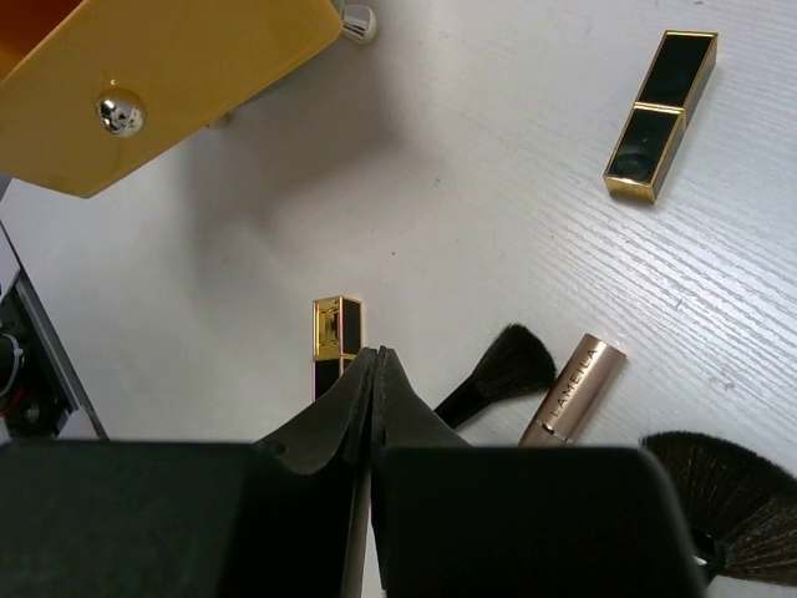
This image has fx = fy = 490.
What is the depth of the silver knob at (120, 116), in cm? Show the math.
Actual size ≈ 1.8 cm
Edges: (120, 97), (120, 136)
Size in the image = 136 - 97 = 39 px
Distance = focal length * actual size / size in the image = 490 * 1.8 / 39 = 22.6 cm
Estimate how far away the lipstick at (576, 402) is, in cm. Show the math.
Actual size ≈ 2.1 cm
Edges: (552, 387), (591, 412)
Size in the image = sqrt((591 - 552)^2 + (412 - 387)^2) = 46 px
Distance = focal length * actual size / size in the image = 490 * 2.1 / 46 = 22.4 cm
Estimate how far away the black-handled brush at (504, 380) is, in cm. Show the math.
Actual size ≈ 6.1 cm
Edges: (461, 424), (542, 342)
Size in the image = sqrt((542 - 461)^2 + (424 - 342)^2) = 115 px
Distance = focal length * actual size / size in the image = 490 * 6.1 / 115 = 26.0 cm
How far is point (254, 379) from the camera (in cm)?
35.2
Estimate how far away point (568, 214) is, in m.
0.26
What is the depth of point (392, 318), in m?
0.30
